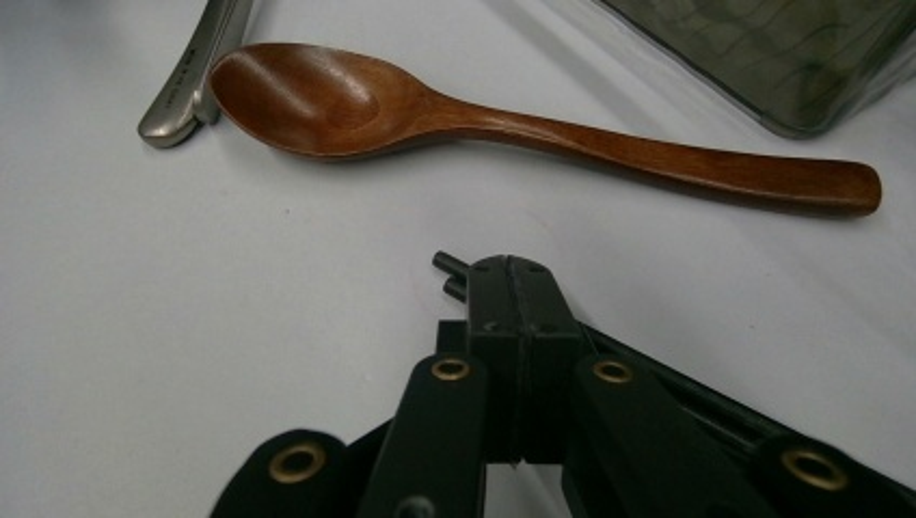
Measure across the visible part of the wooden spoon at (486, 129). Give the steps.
True span: about 17.6 cm
Endpoints: (215, 85), (880, 195)
Span in pixels = sqrt((880 - 215)^2 + (195 - 85)^2) = 674 px
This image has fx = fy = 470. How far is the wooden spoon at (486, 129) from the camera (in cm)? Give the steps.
Depth = focal length * true span / span in pixels = 470 * 17.6 / 674 = 12.3 cm
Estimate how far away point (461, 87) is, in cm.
15.0
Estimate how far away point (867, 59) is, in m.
0.107
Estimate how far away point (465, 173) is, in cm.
13.4
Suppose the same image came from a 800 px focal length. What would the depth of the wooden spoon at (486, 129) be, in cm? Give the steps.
Depth = focal length * true span / span in pixels = 800 * 17.6 / 674 = 20.9 cm
